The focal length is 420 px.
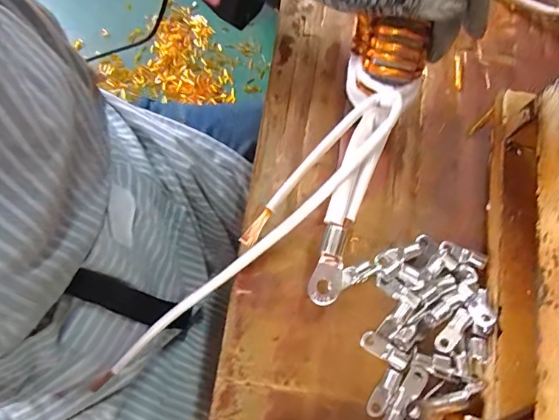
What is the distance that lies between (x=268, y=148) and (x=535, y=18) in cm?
27.4

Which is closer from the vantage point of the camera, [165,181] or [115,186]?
[115,186]

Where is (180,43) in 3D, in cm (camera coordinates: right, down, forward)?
(-27.0, -45.3, 114.7)

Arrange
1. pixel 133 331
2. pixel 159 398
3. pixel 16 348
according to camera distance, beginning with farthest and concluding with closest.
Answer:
pixel 159 398
pixel 133 331
pixel 16 348

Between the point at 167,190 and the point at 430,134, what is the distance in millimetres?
264

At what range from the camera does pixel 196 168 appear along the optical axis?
1.393ft

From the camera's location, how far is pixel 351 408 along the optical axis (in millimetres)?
277

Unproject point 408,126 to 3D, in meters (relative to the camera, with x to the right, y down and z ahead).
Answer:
(0.106, -0.069, 0.344)

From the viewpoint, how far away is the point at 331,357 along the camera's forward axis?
286mm

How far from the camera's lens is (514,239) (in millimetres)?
303

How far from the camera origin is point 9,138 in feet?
0.683

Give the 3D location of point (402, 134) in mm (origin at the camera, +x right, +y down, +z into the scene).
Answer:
(99, -61, 340)

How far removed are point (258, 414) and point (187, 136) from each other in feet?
0.933

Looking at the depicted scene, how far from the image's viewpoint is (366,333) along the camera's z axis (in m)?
0.291

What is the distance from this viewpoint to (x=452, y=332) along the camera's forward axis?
0.947 ft

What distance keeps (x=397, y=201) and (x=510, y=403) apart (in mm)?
152

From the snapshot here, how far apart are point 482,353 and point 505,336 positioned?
0.064 ft

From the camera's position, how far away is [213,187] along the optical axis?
436 millimetres

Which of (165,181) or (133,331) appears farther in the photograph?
(165,181)

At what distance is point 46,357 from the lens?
1.084 ft

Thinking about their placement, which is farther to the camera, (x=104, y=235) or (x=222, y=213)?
(x=222, y=213)

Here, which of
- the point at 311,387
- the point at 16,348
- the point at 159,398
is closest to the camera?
the point at 311,387

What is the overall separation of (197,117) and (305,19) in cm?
16.7
